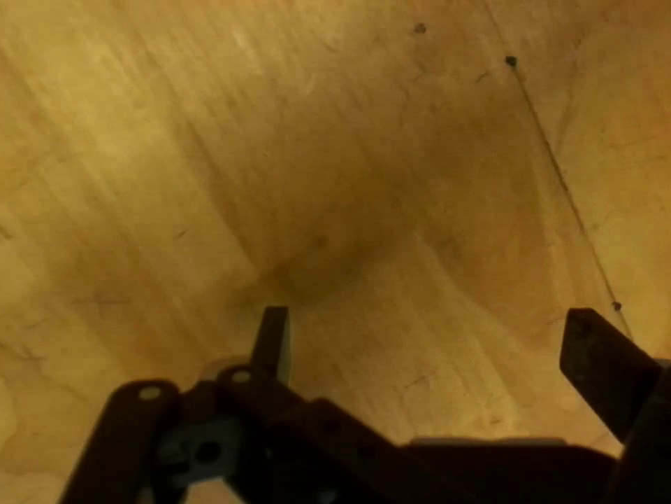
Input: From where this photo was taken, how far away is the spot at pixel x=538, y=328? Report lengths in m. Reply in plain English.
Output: Along the camera's viewing axis, the spot at pixel x=538, y=328 is 0.275 metres out.
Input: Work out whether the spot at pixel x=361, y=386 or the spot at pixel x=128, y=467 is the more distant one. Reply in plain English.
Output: As for the spot at pixel x=361, y=386 and the spot at pixel x=128, y=467, the farther away is the spot at pixel x=361, y=386.
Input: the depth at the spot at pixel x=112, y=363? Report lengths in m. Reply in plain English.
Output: The camera is separated from the spot at pixel x=112, y=363 by 0.238 metres.
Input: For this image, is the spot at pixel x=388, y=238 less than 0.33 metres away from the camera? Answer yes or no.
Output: Yes
